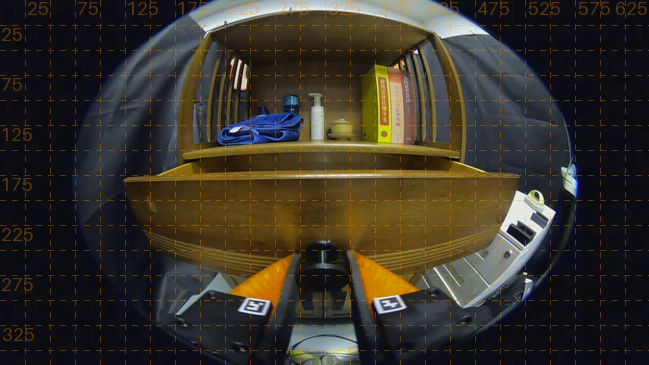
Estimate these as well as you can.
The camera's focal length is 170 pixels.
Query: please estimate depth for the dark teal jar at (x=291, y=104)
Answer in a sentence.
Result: The camera is 53.1 cm from the dark teal jar at (x=291, y=104).
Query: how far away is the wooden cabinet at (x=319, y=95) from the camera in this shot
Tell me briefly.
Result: Depth: 53.2 cm.
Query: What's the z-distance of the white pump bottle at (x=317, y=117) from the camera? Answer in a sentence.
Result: It's about 55.4 cm away.
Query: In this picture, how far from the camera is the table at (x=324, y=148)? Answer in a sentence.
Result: It's 25.6 cm away.
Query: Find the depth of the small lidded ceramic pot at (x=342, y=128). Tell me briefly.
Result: Roughly 52.3 cm.
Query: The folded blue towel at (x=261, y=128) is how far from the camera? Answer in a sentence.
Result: Its depth is about 33.7 cm.
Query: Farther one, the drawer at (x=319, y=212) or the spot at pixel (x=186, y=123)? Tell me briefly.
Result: The spot at pixel (x=186, y=123), I'd say.
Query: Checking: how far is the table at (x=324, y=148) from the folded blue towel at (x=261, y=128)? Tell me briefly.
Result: Roughly 17.3 cm in a straight line.
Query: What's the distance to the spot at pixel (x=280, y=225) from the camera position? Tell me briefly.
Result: Around 13.8 cm.
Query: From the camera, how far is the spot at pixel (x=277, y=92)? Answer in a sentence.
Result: It's roughly 56.4 cm from the lens.
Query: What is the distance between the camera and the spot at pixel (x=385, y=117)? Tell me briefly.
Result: About 42.2 cm from the camera.
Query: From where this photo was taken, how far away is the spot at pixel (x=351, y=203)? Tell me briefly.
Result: 13.3 cm.
